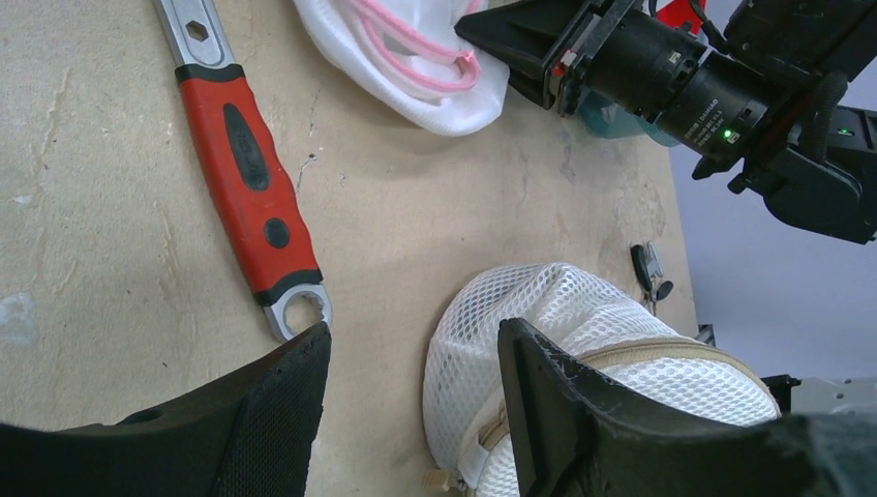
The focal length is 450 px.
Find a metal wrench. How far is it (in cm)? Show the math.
Pixel: (245, 175)
Edge pixels: (205, 176), (275, 149)
Span in pixels = sqrt((275 - 205)^2 + (176 - 149)^2) = 75 px
Actual span ≈ 3.2 cm
Distance = focal length * actual span / span in pixels = 450 * 3.2 / 75 = 19.2 cm
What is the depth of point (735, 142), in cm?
27.1
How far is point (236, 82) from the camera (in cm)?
20.0
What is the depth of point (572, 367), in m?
0.102
